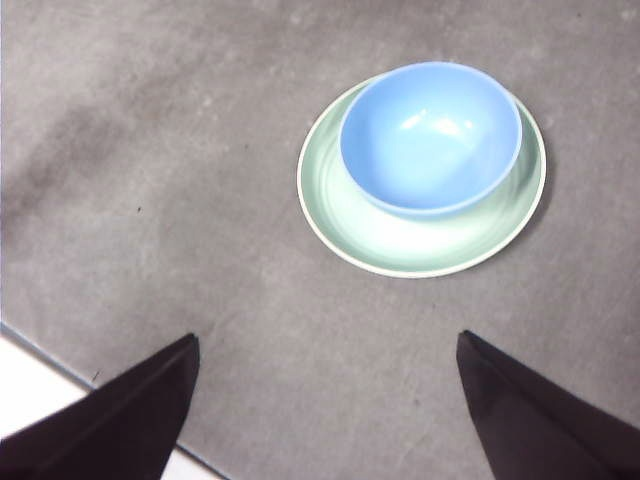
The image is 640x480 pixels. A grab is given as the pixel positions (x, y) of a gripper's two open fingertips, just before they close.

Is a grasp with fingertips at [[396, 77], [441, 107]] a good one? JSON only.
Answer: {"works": false, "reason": "slips"}

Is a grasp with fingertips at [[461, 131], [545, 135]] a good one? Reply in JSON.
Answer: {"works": true}

